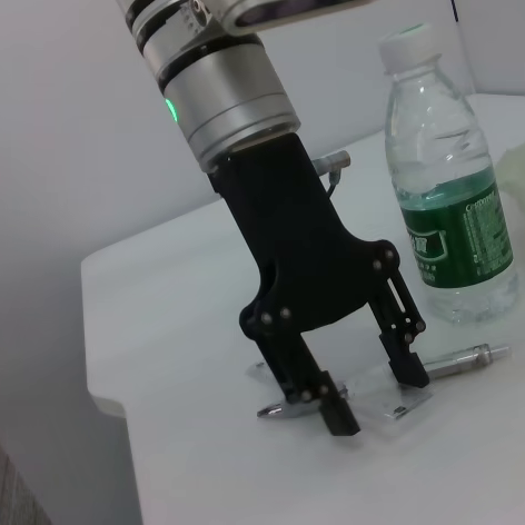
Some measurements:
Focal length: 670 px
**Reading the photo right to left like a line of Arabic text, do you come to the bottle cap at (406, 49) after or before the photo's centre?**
before

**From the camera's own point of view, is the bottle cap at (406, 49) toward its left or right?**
right

